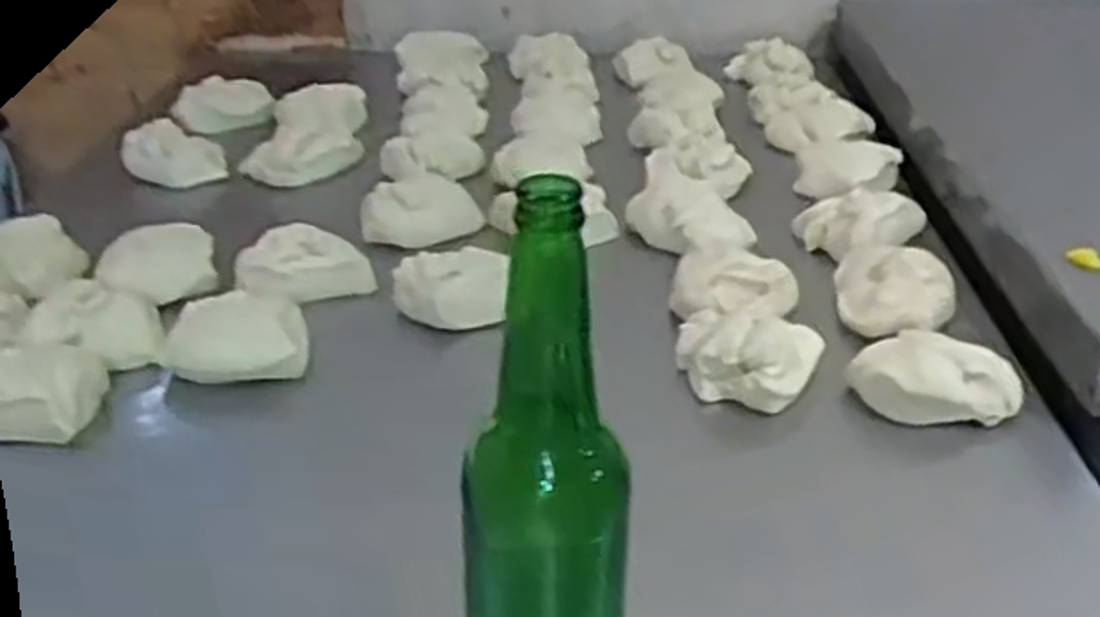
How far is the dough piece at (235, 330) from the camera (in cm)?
82.7
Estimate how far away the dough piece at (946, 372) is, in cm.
79.1
